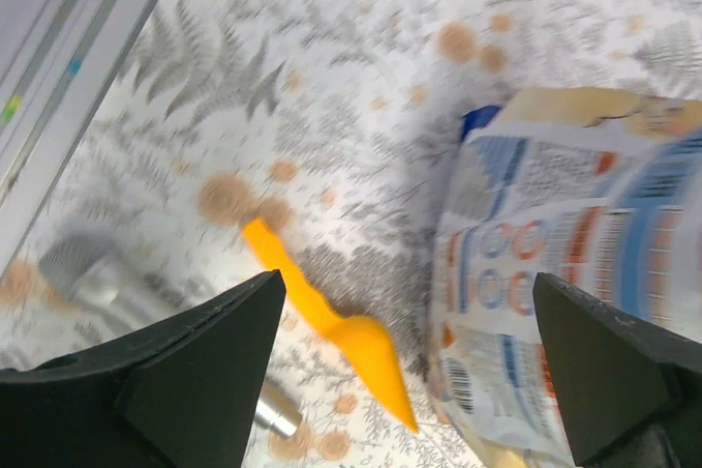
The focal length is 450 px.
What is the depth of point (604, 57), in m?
0.487
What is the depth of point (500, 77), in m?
0.453
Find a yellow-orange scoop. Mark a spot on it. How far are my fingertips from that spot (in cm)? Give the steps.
Where the fingertips would meet: pixel (407, 280), depth ≈ 14.9 cm
Yellow-orange scoop: pixel (358, 333), depth ≈ 37.1 cm
Ahead = object depth - fingertip depth = 37.1 - 14.9 = 22.2 cm
Right of the fingertips ≈ -4.4 cm
Down from the fingertips ≈ 7.3 cm
Total distance = √(ahead² + right² + down²) = √(22.2² + (-4.4)² + 7.3²) = 23.8 cm
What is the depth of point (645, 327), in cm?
9.6
